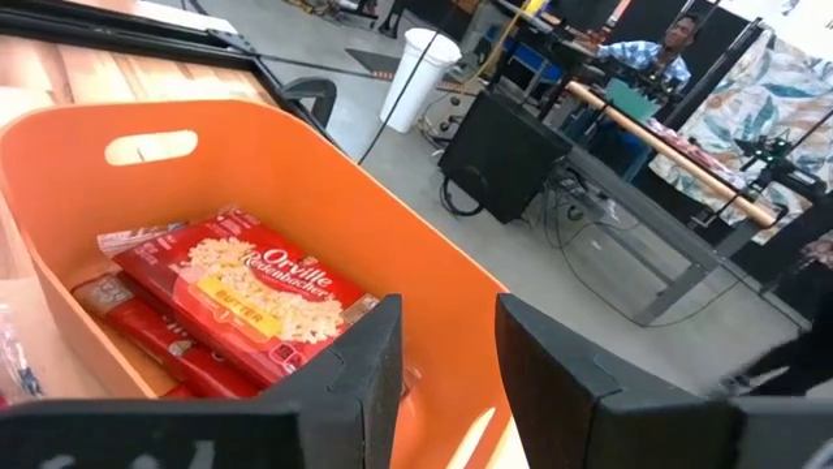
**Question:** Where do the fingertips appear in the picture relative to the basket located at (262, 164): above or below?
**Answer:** Below.

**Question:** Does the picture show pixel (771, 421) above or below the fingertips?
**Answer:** Below.

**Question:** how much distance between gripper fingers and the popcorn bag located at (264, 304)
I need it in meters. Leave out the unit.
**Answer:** 0.192

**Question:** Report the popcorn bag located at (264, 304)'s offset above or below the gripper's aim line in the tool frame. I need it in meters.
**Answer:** down 0.079

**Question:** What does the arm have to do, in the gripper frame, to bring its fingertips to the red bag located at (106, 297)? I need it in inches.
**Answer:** left 7.8, down 2.7, forward 5.1

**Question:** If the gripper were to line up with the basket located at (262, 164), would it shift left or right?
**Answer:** left

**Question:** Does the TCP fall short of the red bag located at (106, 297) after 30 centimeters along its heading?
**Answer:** No.

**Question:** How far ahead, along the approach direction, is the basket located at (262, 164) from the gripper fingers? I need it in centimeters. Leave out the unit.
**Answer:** 23.3

